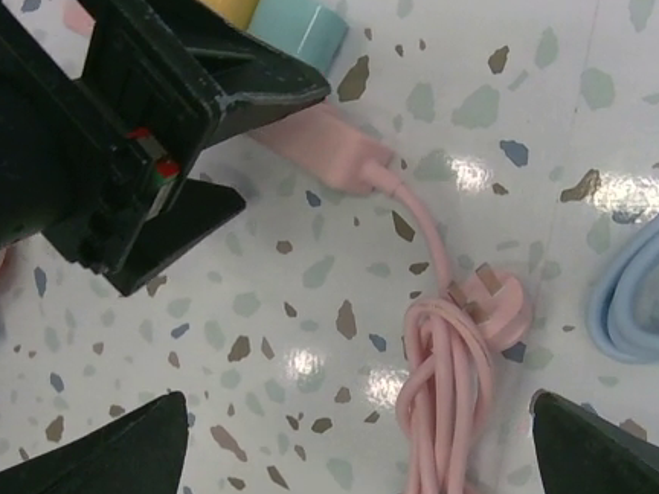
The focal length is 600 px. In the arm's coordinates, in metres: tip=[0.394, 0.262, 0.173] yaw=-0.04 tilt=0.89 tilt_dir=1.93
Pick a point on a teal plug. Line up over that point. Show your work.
Teal plug: pixel (289, 22)
Where the gripper would land: (485, 357)
Error right in the picture ≈ -0.097 m
Error up in the picture ≈ 0.158 m
Picture right, in the arm's axes = (cos(yaw), sin(yaw)) = (cos(-0.04), sin(-0.04)) = (0.999, -0.040)
Picture up, in the arm's axes = (-sin(yaw), cos(yaw)) = (0.040, 0.999)
Move = error right × picture right + error up × picture up = -0.097 × (0.999, -0.040) + 0.158 × (0.040, 0.999) = (-0.091, 0.162) m
Target = tip + move = (0.394, 0.262) + (-0.091, 0.162) = (0.303, 0.424) m
Distance to move = √((-0.091)² + 0.162²) = 0.186 m
Already lined up (within 0.02 m)? 0.186 ≥ 0.02, so no
